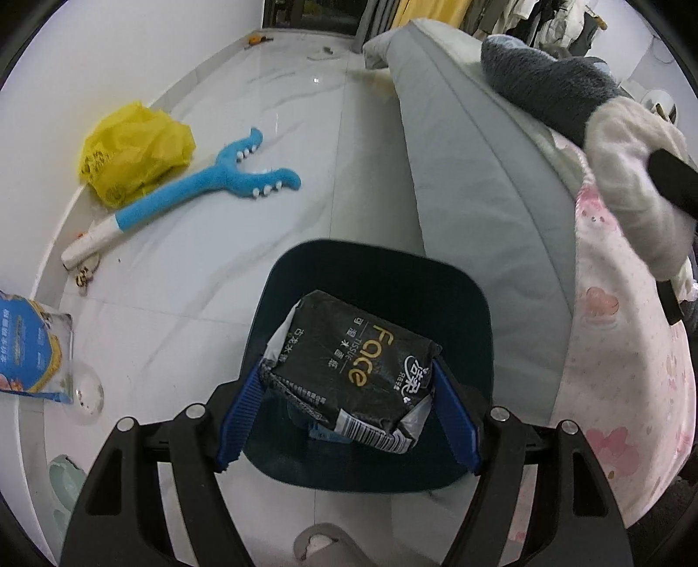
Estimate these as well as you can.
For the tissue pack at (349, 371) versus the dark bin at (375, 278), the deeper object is the dark bin.
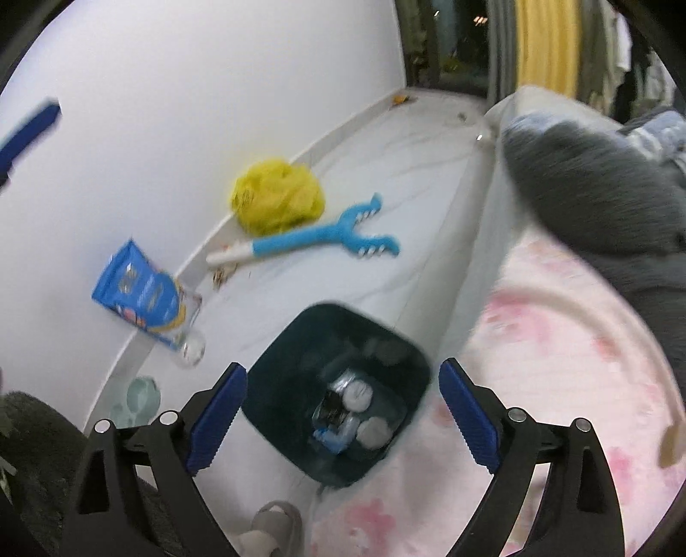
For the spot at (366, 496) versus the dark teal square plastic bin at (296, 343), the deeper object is the dark teal square plastic bin at (296, 343).
